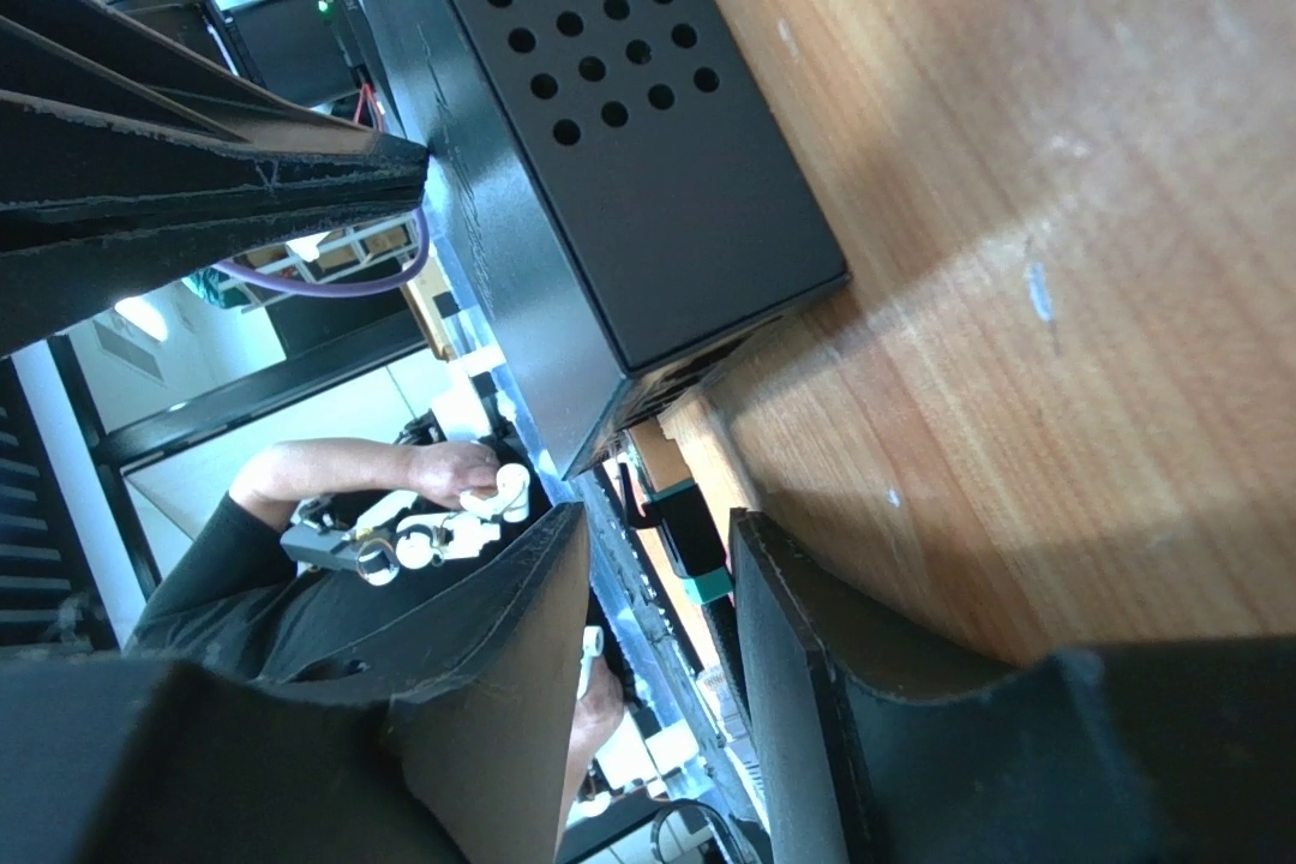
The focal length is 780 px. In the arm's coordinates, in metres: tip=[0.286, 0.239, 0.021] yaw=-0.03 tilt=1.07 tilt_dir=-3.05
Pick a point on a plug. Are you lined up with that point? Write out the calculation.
Plug: pixel (693, 537)
Spot straight below the gripper: (732, 486)
Gap right in the image: about 0.010 m (as if seen from straight overhead; perspective puts the point's pixel left of the landing spot)
Gap up in the image: about 0.009 m (as if seen from straight overhead; perspective puts the point's pixel below the landing spot)
Image right, in the arm's axes = (cos(yaw), sin(yaw)) = (cos(-0.03), sin(-0.03)) = (1.000, -0.030)
Image up, in the arm's axes = (-sin(yaw), cos(yaw)) = (0.030, 1.000)
Move = gap right * image right + gap up * image up = 0.010 * (1.000, -0.030) + 0.009 * (0.030, 1.000) = (0.010, 0.009) m
Goal = tip + move = (0.286, 0.239) + (0.010, 0.009) = (0.296, 0.248) m
Length of the move = sqrt(0.010^2 + 0.009^2) = 0.013 m
Lined up (within 0.02 m)? 0.013 < 0.02, so yes
